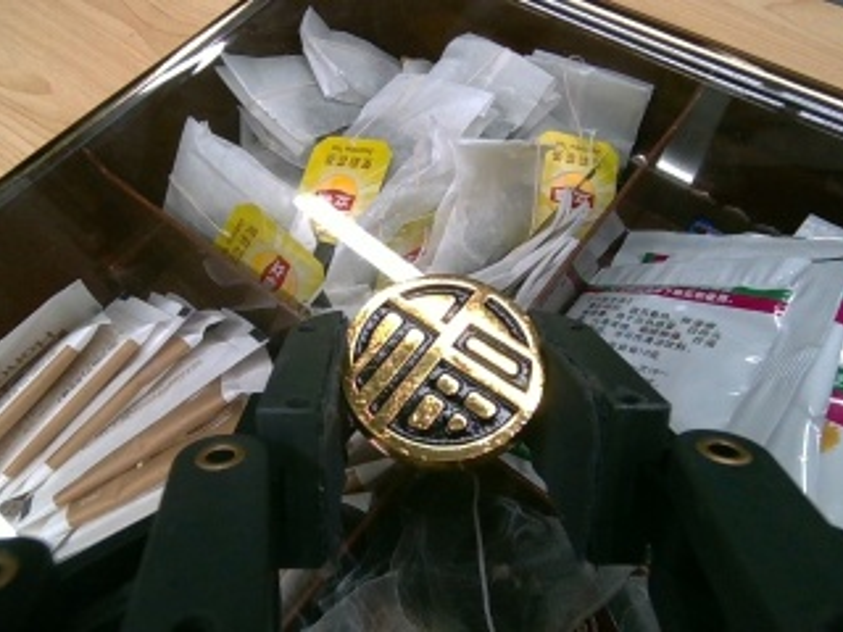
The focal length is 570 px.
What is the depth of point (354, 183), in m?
0.16
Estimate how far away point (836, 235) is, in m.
0.15
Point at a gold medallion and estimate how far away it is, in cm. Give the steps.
Pixel: (443, 356)
Edge pixels: (442, 277), (442, 462)
Size in pixels = 462 - 277 = 185 px
Actual size ≈ 2.9 cm
Distance from the camera = focal length × actual size / size in pixels = 570 × 2.9 / 185 = 8.9 cm
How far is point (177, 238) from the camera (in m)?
0.15
